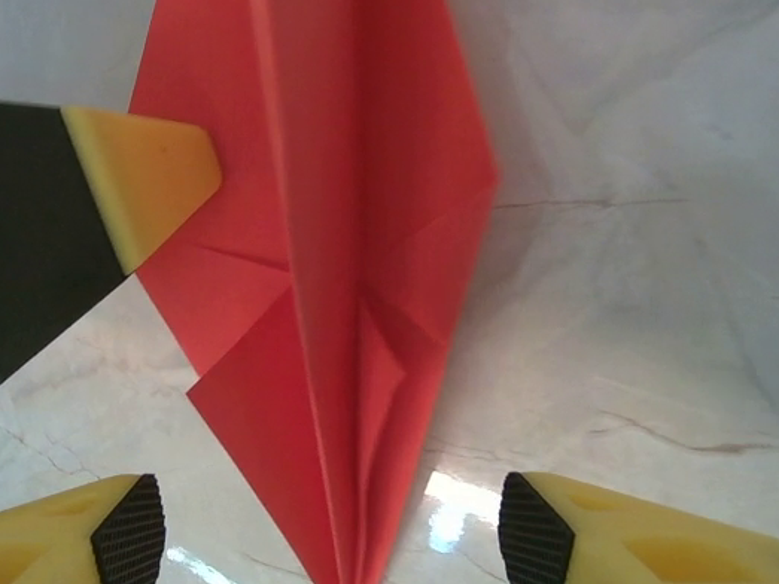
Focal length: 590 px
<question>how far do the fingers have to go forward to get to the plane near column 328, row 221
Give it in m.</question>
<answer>about 0.052 m</answer>
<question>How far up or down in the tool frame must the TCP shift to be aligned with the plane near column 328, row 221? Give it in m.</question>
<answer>0.028 m up</answer>
